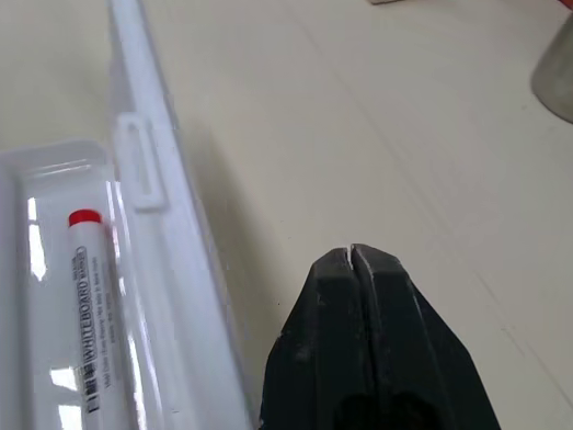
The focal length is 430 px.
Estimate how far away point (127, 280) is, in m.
0.199
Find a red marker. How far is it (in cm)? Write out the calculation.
Location: (106, 419)
Endpoints: (81, 346), (118, 344)
Apparent size = sqrt((118 - 81)**2 + (346 - 344)**2) = 37 px
True size ~ 1.4 cm
Distance = focal length * true size / apparent size = 430 * 1.4 / 37 = 16.3 cm
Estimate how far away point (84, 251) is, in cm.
19.4
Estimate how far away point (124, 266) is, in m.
0.203
